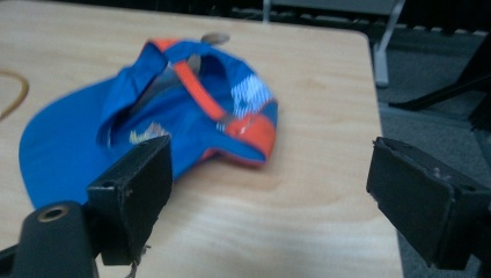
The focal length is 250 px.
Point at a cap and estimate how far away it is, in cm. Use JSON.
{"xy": [156, 116], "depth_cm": 27.2}
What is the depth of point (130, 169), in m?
0.070
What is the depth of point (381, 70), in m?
1.395
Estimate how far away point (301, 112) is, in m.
0.292
